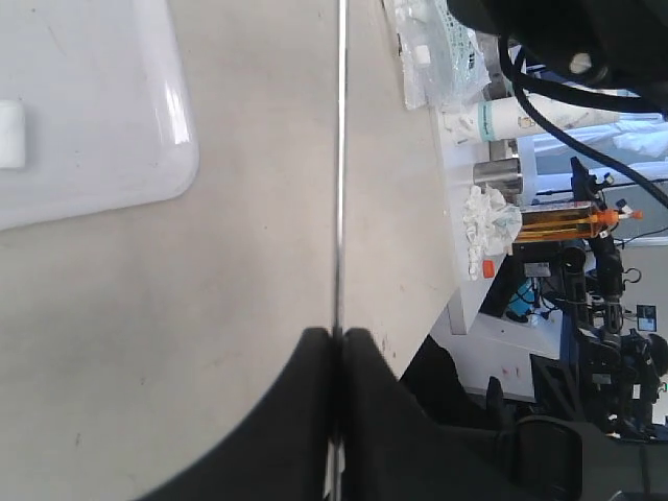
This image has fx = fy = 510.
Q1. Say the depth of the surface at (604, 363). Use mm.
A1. 1527 mm

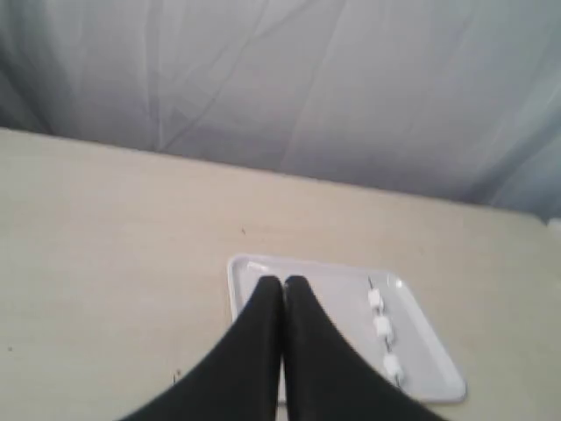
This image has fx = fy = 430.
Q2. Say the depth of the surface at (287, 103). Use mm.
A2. 816 mm

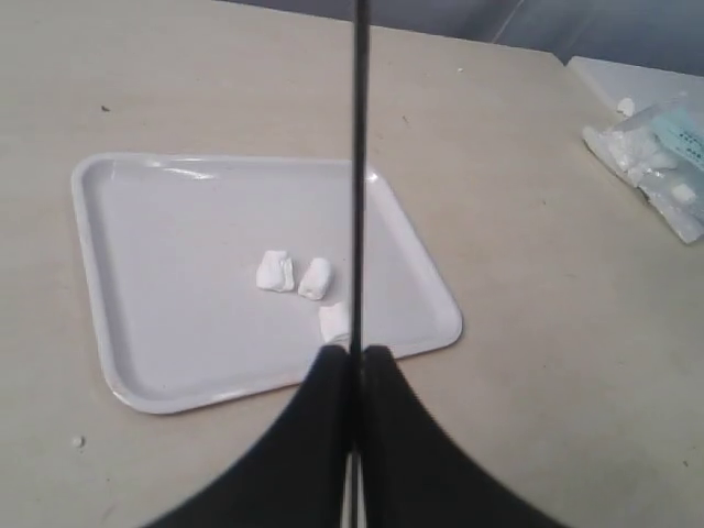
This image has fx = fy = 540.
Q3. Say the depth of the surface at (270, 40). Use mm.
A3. 591 mm

